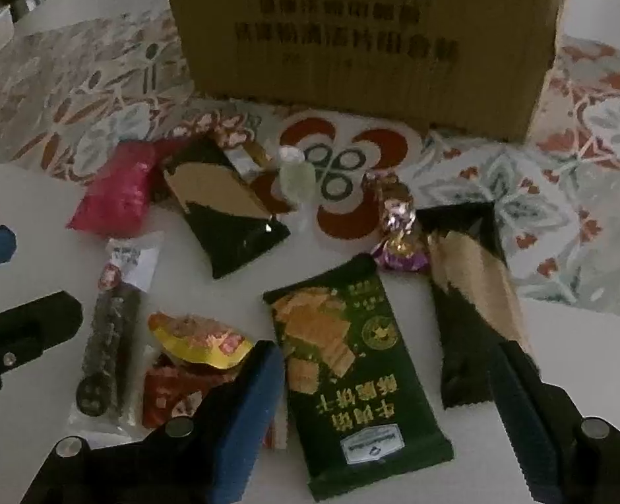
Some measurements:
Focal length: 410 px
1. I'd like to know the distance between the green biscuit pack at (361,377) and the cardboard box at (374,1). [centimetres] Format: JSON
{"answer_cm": 16.6}
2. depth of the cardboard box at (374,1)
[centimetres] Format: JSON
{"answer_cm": 16.6}
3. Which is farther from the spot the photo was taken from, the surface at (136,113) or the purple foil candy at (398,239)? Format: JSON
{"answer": "surface at (136,113)"}
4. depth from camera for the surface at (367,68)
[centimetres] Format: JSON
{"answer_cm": 20.2}
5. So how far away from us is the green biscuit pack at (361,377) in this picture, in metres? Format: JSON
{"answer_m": 0.139}
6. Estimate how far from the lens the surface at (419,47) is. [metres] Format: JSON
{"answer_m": 0.177}
